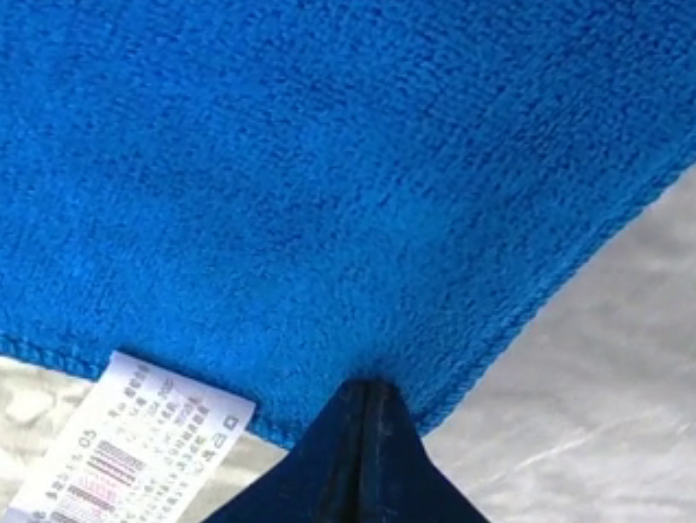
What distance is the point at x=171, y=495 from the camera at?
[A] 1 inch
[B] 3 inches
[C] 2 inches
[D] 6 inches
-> [D]
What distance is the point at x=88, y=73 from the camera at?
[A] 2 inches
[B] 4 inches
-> [B]
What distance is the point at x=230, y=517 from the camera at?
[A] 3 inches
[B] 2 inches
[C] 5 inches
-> [A]
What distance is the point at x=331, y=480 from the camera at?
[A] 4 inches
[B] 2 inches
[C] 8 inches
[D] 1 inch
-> [A]
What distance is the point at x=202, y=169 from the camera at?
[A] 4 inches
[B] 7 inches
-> [A]
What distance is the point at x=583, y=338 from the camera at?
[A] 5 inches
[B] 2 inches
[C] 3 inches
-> [A]
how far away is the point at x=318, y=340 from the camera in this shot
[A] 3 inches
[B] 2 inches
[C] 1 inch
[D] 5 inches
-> [D]
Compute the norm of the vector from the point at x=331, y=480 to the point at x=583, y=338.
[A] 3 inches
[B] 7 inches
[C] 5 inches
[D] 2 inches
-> [D]
